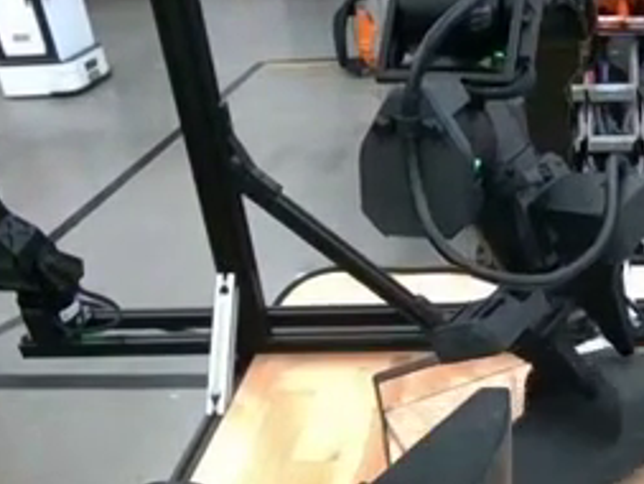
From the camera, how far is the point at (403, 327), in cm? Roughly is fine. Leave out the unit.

96

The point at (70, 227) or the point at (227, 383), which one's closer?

point at (227, 383)

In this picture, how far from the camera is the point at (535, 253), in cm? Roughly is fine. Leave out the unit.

46

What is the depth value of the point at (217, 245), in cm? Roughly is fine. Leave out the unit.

93

